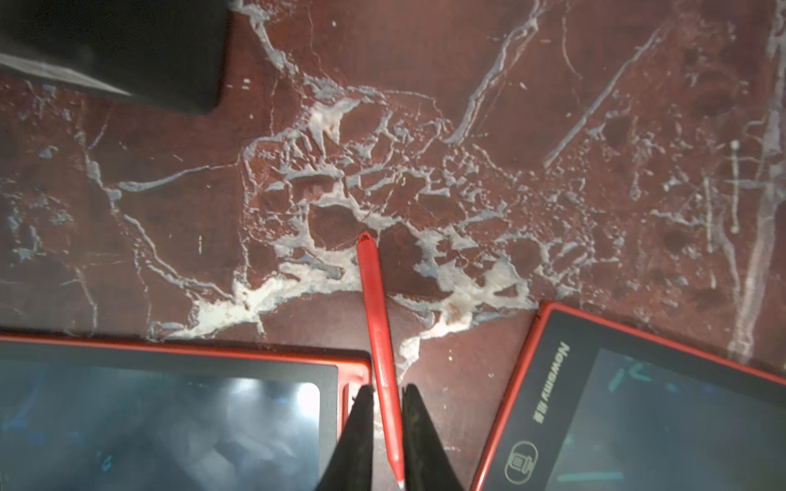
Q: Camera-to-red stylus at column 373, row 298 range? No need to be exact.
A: 5 in
